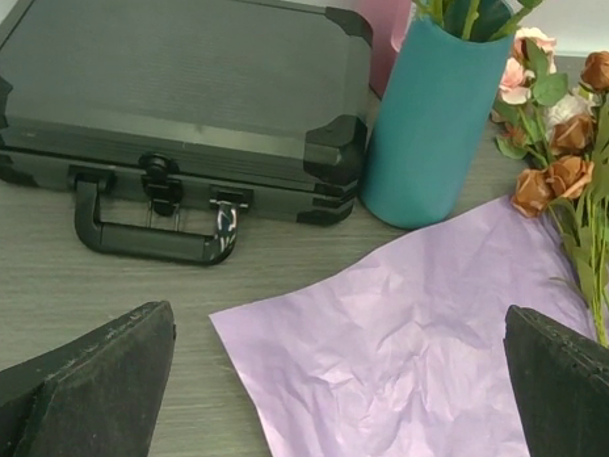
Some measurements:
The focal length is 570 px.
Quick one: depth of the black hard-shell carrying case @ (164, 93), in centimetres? Roughly 46.8 centimetres from the viewpoint.
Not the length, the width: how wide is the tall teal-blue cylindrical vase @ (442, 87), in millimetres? It's about 86 millimetres across.
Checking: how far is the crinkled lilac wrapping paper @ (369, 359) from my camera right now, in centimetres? 46.9 centimetres or so.
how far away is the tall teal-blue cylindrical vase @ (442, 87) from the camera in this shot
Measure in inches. 16.3 inches or so.
